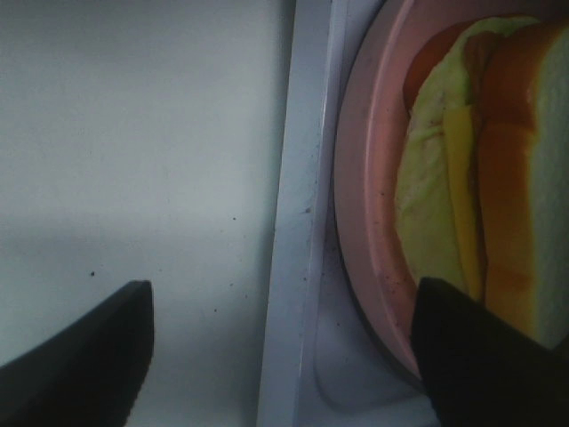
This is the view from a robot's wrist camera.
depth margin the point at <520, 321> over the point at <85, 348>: 0.110 meters
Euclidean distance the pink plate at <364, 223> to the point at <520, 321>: 0.087 meters
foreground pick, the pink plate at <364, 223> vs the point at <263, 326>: the pink plate at <364, 223>
